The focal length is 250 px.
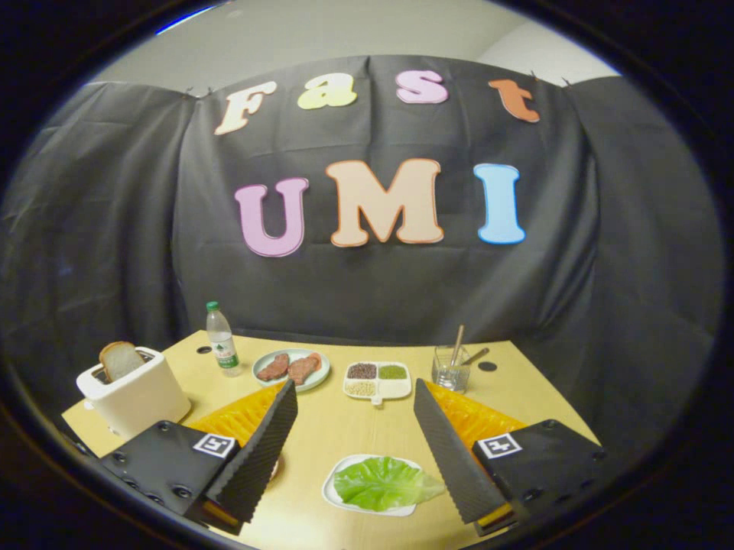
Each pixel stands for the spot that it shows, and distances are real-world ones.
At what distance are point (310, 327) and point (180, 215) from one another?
0.84m

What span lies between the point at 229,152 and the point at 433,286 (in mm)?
1019

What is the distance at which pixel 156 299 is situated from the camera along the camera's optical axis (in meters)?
0.77

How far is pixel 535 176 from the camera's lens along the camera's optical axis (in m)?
0.69

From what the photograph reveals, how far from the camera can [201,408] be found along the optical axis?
0.39 m

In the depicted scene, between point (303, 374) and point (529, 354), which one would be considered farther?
point (529, 354)

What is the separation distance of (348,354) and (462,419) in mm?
646

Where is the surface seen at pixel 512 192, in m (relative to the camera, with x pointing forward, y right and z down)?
(0.724, 0.505, -0.334)

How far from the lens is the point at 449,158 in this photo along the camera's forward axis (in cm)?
73.3

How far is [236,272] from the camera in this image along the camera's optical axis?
891 millimetres

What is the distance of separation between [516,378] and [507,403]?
11.5 centimetres

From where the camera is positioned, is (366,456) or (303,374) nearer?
(366,456)

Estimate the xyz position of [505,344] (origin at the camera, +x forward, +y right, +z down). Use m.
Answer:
(0.684, 0.444, 0.251)

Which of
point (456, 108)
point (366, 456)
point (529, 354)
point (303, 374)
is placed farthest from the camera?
point (529, 354)

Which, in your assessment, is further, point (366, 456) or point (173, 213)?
point (173, 213)

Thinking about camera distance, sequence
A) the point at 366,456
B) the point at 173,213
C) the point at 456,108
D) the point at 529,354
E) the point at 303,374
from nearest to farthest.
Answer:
the point at 366,456 → the point at 303,374 → the point at 456,108 → the point at 529,354 → the point at 173,213

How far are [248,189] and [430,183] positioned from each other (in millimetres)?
665

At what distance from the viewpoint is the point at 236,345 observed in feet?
2.45

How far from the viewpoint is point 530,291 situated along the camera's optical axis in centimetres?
74.3

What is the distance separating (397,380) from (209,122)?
1.43 meters

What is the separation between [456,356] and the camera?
1.647ft

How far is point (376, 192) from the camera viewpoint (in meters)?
0.78

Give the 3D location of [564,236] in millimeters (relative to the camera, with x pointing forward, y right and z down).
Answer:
(687, 711, -169)
